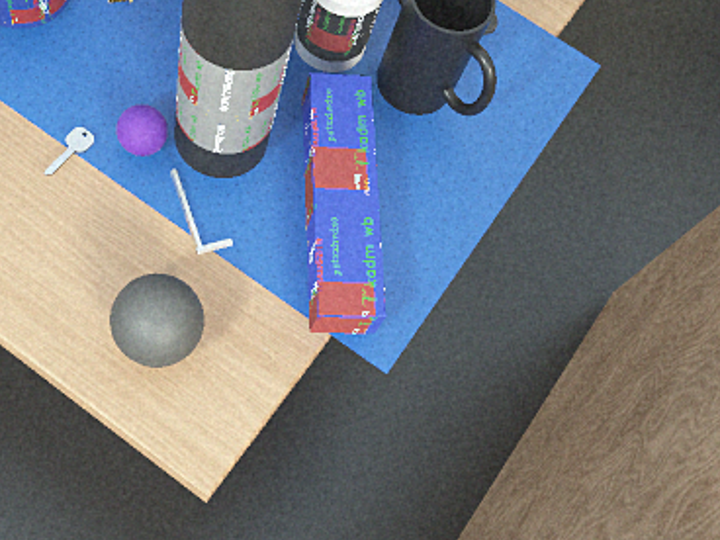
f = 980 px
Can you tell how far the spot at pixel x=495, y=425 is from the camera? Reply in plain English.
The spot at pixel x=495, y=425 appears at a camera distance of 144.5 centimeters.
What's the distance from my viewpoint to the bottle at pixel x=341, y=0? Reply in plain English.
From where the picture was taken, the bottle at pixel x=341, y=0 is about 75.3 centimeters away.
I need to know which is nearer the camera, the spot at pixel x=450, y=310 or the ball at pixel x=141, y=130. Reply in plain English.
Of the spot at pixel x=450, y=310 and the ball at pixel x=141, y=130, the one in front from the camera's view is the ball at pixel x=141, y=130.
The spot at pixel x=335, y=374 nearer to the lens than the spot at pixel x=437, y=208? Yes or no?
no
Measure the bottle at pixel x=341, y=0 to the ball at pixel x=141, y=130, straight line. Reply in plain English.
Measured point to point, the bottle at pixel x=341, y=0 and the ball at pixel x=141, y=130 are 18.0 centimeters apart.
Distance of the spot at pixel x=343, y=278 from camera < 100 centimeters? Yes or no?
yes
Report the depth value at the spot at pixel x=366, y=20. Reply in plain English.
The spot at pixel x=366, y=20 is at a depth of 78.1 centimeters.
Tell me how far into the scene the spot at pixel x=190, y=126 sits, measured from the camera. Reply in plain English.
The spot at pixel x=190, y=126 is at a depth of 72.1 centimeters.
